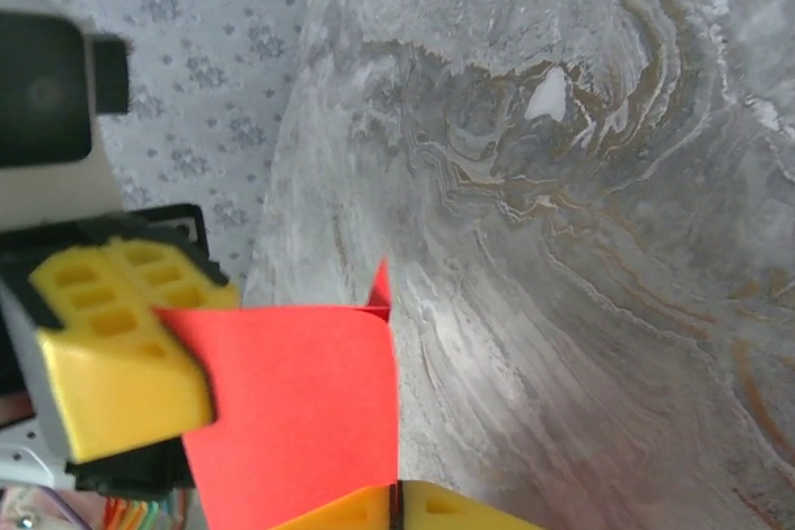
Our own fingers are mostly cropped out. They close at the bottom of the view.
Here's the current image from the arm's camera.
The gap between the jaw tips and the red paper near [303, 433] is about 2.6 cm.
